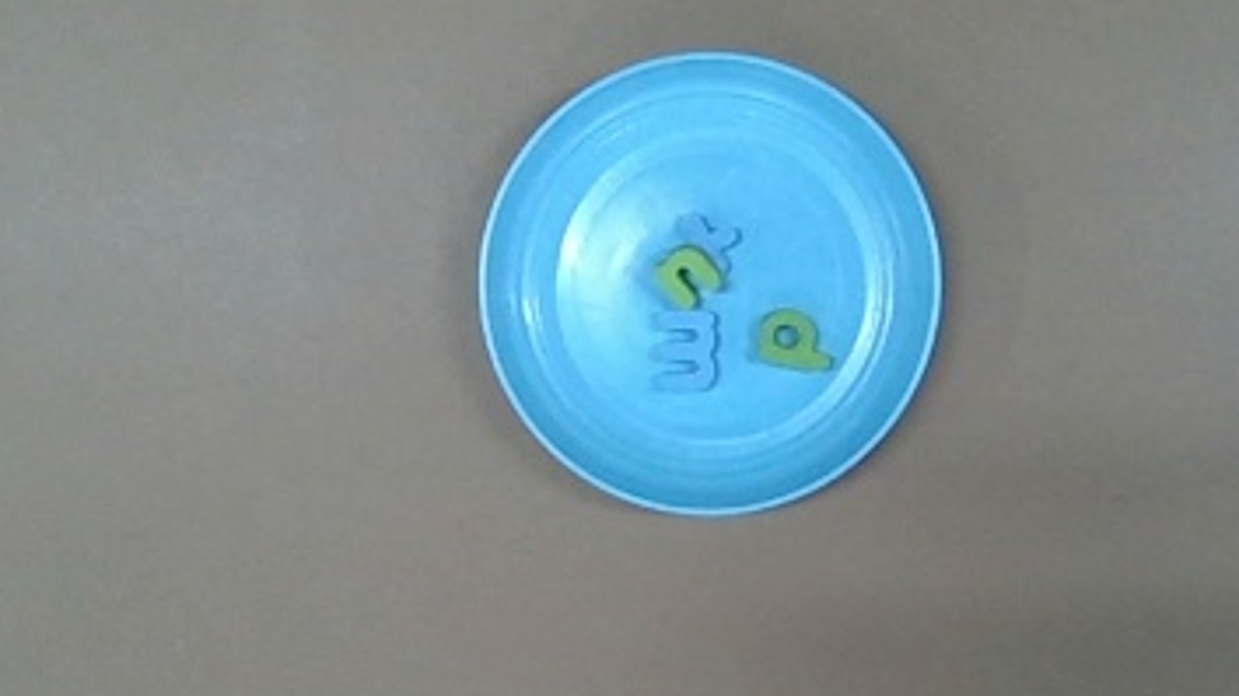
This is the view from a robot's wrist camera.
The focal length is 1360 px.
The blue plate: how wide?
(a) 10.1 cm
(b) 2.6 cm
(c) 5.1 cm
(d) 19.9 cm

d

